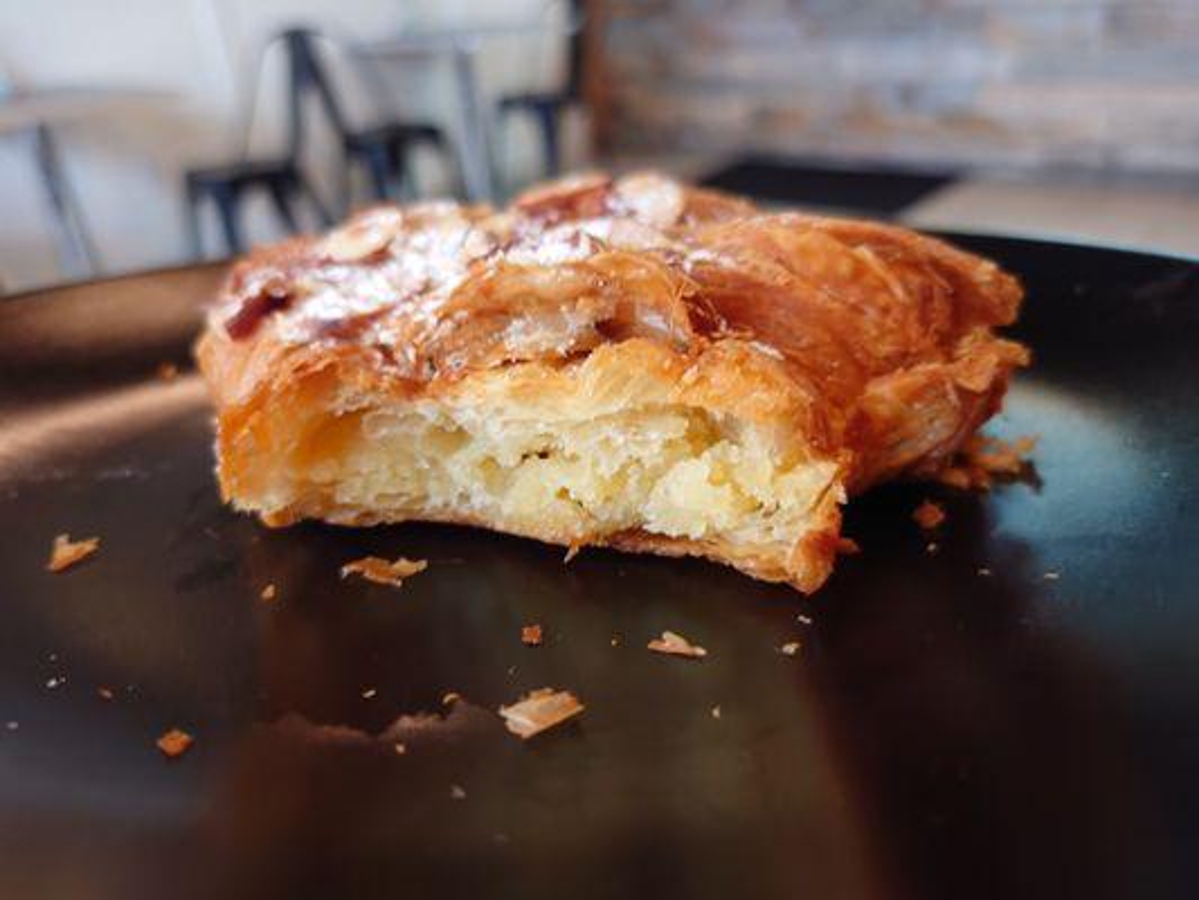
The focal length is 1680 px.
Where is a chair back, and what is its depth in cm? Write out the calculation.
Position in the image: (309, 86)
Opposite edges: (298, 156), (300, 28)
Apparent size = sqrt((300 - 298)^2 + (156 - 28)^2) = 128 px
Physical size ≈ 38.0 cm
Distance from the camera = focal length * physical size / apparent size = 1680 * 38.0 / 128 = 498.8 cm
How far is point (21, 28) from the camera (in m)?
4.313
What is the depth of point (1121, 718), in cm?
163.5
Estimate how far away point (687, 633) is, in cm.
176.3
